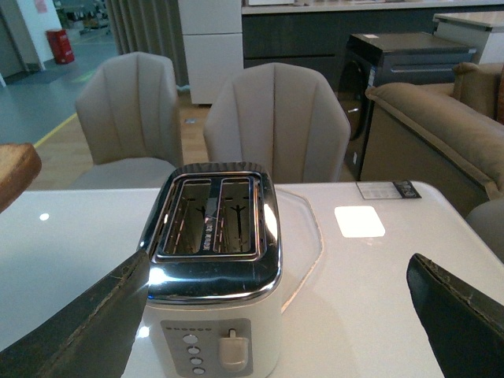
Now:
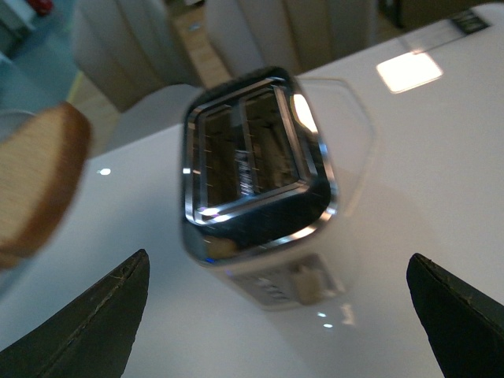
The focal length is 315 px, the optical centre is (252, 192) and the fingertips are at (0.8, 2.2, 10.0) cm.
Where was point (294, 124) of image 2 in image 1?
[259, 210]
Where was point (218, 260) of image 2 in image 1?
[159, 298]
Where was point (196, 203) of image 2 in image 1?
[155, 246]
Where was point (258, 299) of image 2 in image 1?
[175, 363]
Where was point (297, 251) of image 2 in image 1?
[233, 310]
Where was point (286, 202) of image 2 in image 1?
[236, 265]
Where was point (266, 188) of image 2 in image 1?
[221, 251]
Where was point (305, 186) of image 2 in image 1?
[255, 257]
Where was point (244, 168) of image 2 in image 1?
[209, 229]
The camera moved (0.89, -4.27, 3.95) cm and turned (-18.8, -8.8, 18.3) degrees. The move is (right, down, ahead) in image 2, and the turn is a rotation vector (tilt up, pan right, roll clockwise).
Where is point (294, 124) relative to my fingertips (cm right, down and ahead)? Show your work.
Same point in image 1: (259, 210)
Lens distortion: small
Without the rotation = (259, 210) rotated by (18.8, 8.8, -18.3) degrees = (297, 94)
Parallax in y = 94 - 124 = -30 px
Pixels from centre = 94 - 192 = -98 px
Depth = (focal length * move down - pixels from centre * move ahead) / parallax = (315 * (-4.27) - (-98) * 3.95) / (-30) = (-1345.05 - (-387.1)) / (-30) = -957.95 / (-30) = 31.9 cm
Right of the camera = (x - centre x) * depth / focal length = (294 - 252) * 31.9 / 315 = 4.3 cm
Down from the camera = (y - centre y) * depth / focal length = (124 - 192) * 31.9 / 315 = -6.9 cm
From the fingertips = (right, down, depth) - fingertips = (4.3, -6.9, 31.9) - (0.8, 2.2, 10.0) = (3.5, -9.1, 21.9) cm
Between the fingers? no
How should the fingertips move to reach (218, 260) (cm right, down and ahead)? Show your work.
Same point in image 1: (159, 298)
Lens distortion: small
Without the rotation = (159, 298) rotated by (18.8, 8.8, -18.3) degrees = (232, 205)
Parallax in y = 205 - 260 = -55 px
Pixels from centre = 205 - 192 = 13 px
Depth = (focal length * move down - pixels from centre * move ahead) / parallax = (315 * (-4.27) - 13 * 3.95) / (-55) = (-1345.05 - 51.35) / (-55) = -1396.4 / (-55) = 25.4 cm
Right of the camera = (x - centre x) * depth / focal length = (218 - 252) * 25.4 / 315 = -2.7 cm
Down from the camera = (y - centre y) * depth / focal length = (260 - 192) * 25.4 / 315 = 5.5 cm
From the fingertips = (right, down, depth) - fingertips = (-2.7, 5.5, 25.4) - (0.8, 2.2, 10.0) = (-3.5, 3.3, 15.4) cm
Between the fingers? no
